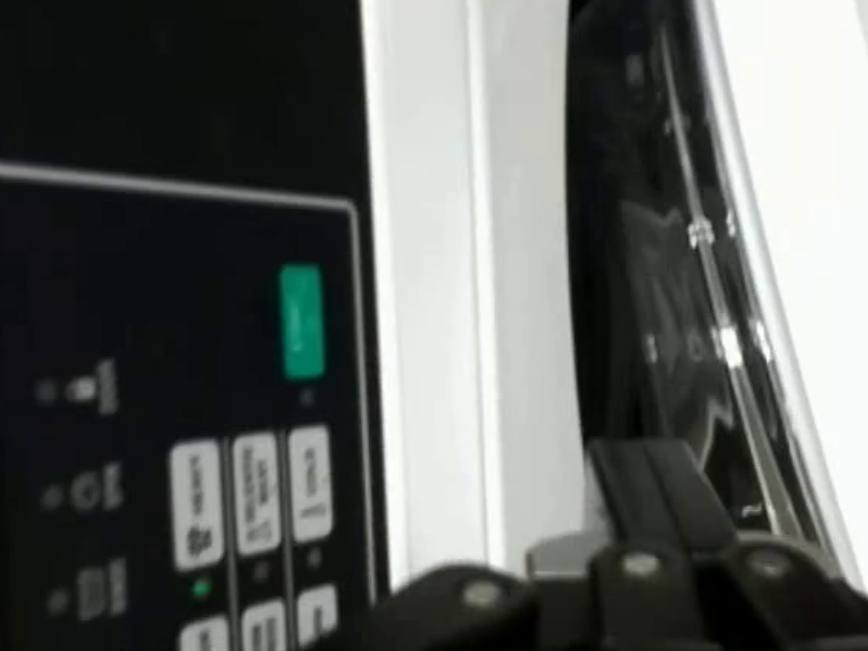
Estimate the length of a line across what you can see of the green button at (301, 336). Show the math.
True span ≈ 2.4 cm
Edges: (301, 264), (301, 381)
Apparent span = 381 - 264 = 117 px
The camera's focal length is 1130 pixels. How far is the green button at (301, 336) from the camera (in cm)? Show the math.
Distance = focal length · true span / apparent span = 1130 · 2.4 / 117 = 23.2 cm
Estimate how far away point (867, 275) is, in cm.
31.5
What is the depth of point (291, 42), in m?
0.23
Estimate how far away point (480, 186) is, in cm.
29.1
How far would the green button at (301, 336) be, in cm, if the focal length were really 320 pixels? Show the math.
Distance = focal length · true span / apparent span = 320 · 2.4 / 117 = 6.6 cm
